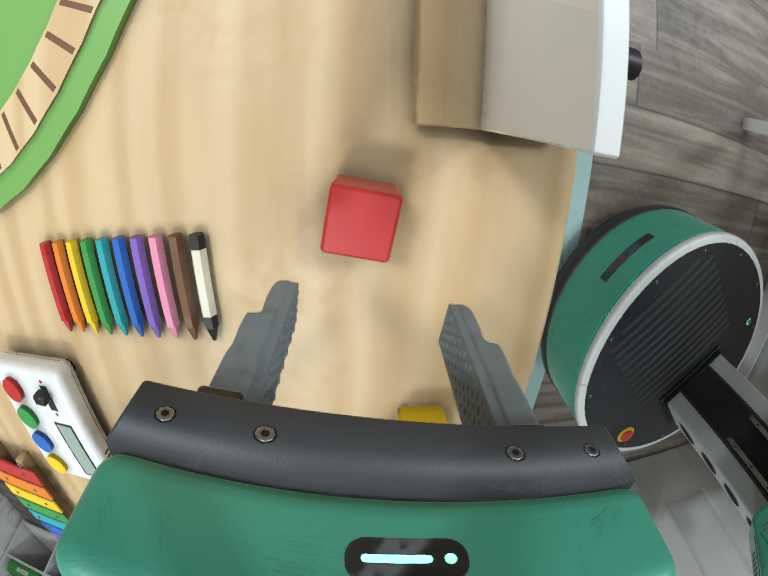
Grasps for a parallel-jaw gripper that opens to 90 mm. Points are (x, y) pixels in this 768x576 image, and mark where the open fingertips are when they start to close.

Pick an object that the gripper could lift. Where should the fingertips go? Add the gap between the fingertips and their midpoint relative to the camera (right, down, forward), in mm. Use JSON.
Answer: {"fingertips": [[311, 203], [410, 220]], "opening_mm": 63, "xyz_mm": [-14, -47, 236]}

